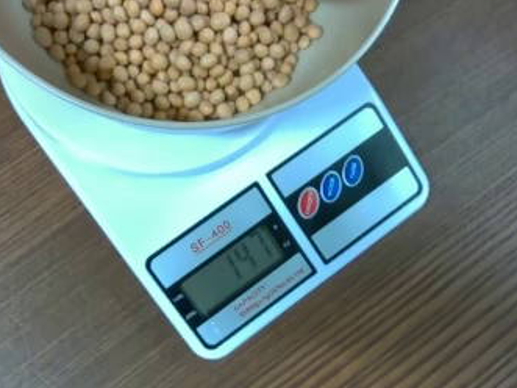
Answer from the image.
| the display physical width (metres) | 0.020 |
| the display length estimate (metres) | 0.051 |
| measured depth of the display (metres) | 0.253 |
